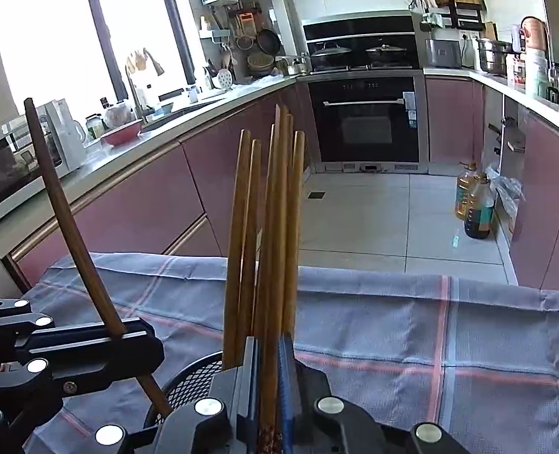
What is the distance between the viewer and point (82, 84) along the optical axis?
1.32 metres

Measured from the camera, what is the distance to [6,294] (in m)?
0.45

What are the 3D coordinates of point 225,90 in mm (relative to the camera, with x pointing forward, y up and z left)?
(2067, 970, 366)

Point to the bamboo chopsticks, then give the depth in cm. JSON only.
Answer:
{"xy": [272, 272], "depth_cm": 13.4}

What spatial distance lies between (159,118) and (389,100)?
147.7cm

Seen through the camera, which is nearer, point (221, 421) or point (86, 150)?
point (221, 421)

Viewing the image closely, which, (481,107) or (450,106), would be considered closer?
(481,107)

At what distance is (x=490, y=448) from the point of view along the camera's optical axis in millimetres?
136

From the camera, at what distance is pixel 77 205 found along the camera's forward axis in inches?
28.03

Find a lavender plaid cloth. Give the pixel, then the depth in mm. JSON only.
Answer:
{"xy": [495, 365], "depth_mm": 187}

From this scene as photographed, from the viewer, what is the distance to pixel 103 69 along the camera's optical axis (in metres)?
1.43

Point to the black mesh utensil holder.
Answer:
[185,391]

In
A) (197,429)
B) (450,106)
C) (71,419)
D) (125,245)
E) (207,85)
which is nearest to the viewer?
(197,429)

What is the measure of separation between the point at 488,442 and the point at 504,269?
1.41 metres

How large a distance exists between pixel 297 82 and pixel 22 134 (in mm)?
1870

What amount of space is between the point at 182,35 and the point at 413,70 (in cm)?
163.1

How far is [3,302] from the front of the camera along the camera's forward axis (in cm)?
10.8

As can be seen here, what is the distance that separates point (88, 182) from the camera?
2.441ft

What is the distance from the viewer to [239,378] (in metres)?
0.09

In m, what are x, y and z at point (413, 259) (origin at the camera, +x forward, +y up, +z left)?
(1.424, -0.141, -0.646)

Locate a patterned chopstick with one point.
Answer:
[270,448]
